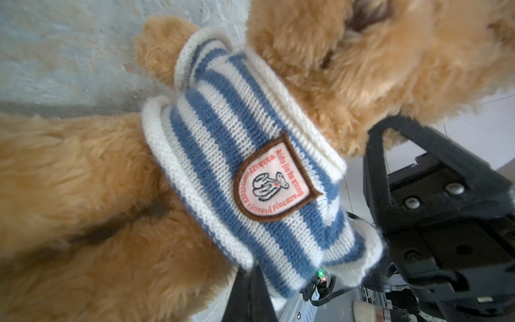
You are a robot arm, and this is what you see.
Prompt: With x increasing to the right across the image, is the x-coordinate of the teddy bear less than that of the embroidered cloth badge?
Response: Yes.

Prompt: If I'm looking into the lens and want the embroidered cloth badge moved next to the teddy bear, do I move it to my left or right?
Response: Right.

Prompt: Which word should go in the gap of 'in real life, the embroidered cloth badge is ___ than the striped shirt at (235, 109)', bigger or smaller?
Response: Smaller.

